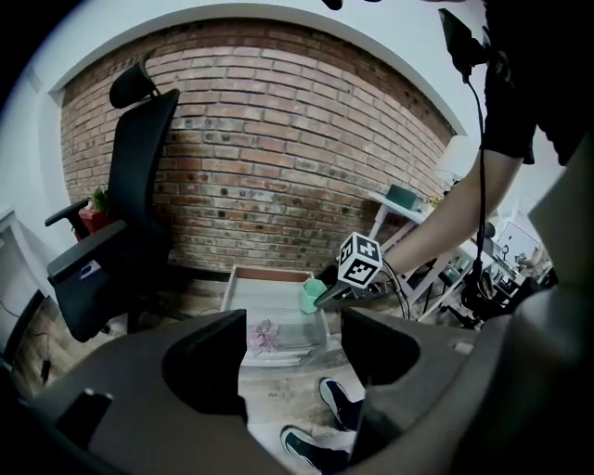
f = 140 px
1. Report the depth value at the flower at x=264, y=335.
328 mm
2. Checking: how far is the flower at x=264, y=335 from the spot at x=376, y=206?
875 mm
3. which one closer to camera, the spot at x=258, y=224 or the spot at x=187, y=339?
The spot at x=187, y=339
4. checking depth order, the spot at x=282, y=169 or the spot at x=262, y=319 nearer the camera?
The spot at x=262, y=319
